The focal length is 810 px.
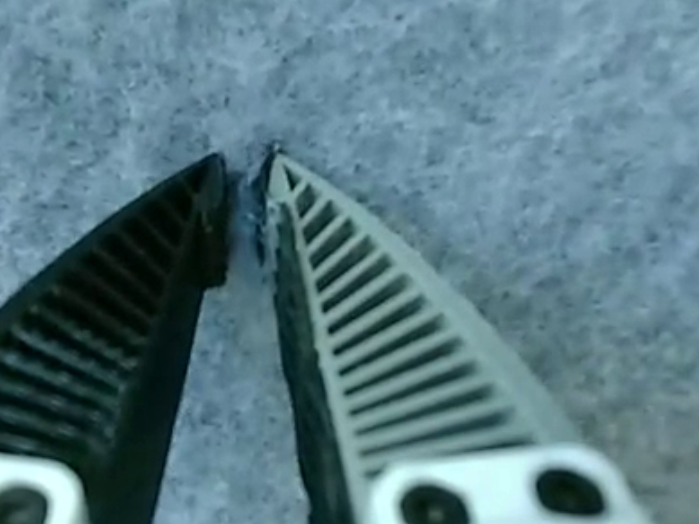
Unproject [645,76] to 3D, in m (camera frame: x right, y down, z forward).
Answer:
(0.052, -0.033, 0.149)

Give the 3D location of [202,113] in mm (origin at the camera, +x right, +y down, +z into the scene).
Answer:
(-27, -28, 148)

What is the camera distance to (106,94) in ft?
0.482

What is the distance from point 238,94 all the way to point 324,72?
0.053 ft

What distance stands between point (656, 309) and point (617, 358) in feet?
0.036

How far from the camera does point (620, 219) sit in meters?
0.152

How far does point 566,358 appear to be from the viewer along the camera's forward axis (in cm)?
15.3

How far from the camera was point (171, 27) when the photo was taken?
0.145 m

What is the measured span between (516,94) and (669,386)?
0.059 m

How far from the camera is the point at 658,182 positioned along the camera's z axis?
0.151 meters

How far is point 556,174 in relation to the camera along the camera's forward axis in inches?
5.95

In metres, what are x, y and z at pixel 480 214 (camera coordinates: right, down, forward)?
(0.024, -0.009, 0.152)

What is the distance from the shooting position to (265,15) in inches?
5.69

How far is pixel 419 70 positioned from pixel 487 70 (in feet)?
0.040

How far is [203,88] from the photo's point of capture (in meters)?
0.147

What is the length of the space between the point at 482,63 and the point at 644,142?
32mm

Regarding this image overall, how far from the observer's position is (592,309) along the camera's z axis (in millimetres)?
153
